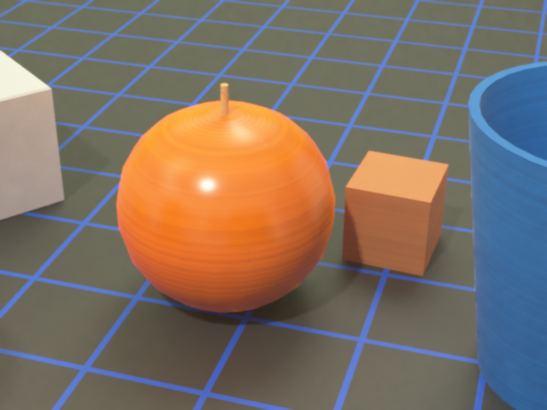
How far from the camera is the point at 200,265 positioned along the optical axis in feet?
0.964

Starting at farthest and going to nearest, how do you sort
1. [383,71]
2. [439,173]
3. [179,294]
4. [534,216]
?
[383,71] > [439,173] > [179,294] > [534,216]

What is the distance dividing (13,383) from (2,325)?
0.031 metres

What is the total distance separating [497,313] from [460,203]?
4.86 inches

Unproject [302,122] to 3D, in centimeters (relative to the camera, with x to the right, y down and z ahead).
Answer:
(1.4, -4.0, 46.1)

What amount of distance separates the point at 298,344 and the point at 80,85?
23.9 cm

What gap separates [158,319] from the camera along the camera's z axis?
324 millimetres

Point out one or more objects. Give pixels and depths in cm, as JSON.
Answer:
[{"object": "block", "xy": [394, 212], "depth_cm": 34.0}]

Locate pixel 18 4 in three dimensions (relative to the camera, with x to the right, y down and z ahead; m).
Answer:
(-0.162, -0.127, 0.610)

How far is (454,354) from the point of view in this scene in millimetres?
310

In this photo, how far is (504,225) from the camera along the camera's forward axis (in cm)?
25.6

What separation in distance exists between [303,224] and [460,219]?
107 mm

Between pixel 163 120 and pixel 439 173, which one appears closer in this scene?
pixel 163 120

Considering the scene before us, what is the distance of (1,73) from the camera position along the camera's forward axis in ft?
1.243

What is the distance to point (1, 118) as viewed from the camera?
361mm

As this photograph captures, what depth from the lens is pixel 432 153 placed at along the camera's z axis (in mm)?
434

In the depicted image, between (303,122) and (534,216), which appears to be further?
(303,122)

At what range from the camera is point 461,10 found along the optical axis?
608 mm
